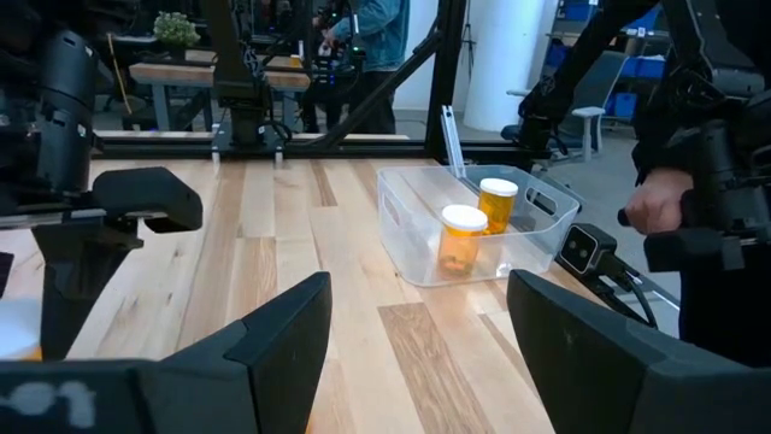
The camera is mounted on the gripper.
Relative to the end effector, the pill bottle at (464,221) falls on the right.
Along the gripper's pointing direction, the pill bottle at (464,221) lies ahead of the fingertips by 26.6 centimeters.
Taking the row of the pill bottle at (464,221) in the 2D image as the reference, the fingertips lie below it.
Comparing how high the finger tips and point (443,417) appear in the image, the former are higher.
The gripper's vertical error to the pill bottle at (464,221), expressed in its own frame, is 7.6 centimeters down.
